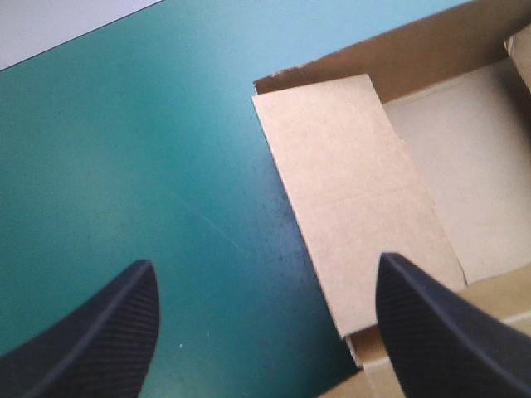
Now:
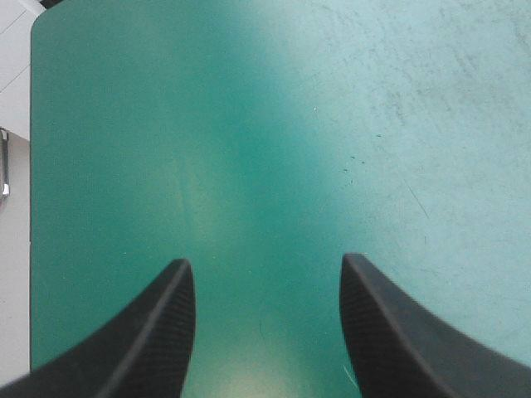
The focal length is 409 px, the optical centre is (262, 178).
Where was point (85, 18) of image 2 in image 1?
out of view
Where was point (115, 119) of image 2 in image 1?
out of view
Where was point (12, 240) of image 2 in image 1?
out of view
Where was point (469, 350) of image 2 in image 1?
on the gripper
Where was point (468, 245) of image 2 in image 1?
out of view
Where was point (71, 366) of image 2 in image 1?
on the gripper
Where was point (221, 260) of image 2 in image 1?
out of view
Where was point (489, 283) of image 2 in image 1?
out of view
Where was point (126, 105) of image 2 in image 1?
out of view
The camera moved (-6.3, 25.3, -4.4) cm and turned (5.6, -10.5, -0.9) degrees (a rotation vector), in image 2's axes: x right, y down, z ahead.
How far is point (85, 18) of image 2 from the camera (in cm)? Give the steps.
Match in image 1: out of view, so can't triangulate
Estimated depth ≈ 59.1 cm
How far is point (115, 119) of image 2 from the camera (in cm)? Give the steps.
Match in image 1: out of view, so can't triangulate
Estimated depth ≈ 49.3 cm
